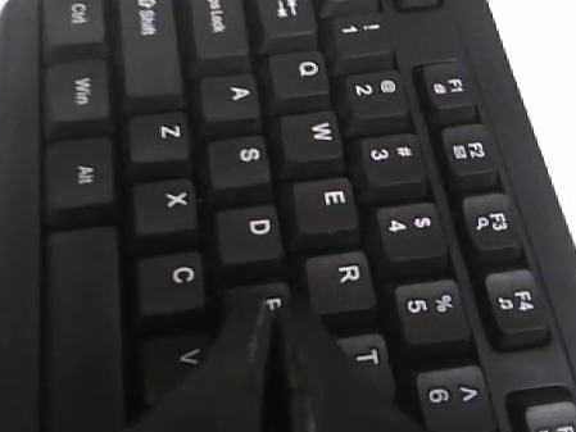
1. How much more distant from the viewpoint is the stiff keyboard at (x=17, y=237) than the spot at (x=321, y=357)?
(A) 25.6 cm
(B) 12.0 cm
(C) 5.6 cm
(C)
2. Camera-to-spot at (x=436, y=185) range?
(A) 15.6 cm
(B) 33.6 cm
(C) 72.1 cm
(A)
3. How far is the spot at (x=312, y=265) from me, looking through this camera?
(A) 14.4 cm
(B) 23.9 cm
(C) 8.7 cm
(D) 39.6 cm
(A)
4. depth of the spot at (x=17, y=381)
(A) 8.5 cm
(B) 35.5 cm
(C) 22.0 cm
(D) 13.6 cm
(D)
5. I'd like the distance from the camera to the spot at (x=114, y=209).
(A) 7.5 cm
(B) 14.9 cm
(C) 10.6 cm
(B)
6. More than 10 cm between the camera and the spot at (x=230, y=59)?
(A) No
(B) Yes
(B)
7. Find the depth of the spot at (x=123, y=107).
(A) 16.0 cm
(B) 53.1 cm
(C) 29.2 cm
(A)
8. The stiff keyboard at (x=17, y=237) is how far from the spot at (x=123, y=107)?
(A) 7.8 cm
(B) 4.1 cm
(B)
